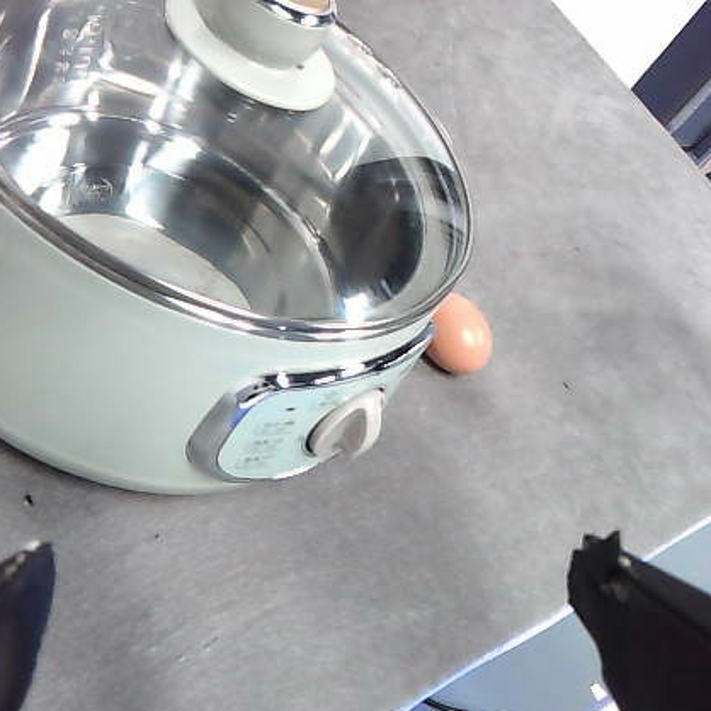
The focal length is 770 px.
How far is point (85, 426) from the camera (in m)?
0.29
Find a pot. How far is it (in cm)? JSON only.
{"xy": [102, 341], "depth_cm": 26.2}
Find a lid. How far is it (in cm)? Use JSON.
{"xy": [204, 153], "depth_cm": 40.4}
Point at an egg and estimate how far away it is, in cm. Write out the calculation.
Location: (458, 334)
Opposite edges: (455, 372), (470, 299)
Span in pixels = sqrt((470 - 455)**2 + (372 - 299)**2) = 75 px
Physical span ~ 5.1 cm
Distance from the camera = focal length * physical span / span in pixels = 770 * 5.1 / 75 = 52.4 cm
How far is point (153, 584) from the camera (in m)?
0.34
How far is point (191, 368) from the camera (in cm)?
27.0
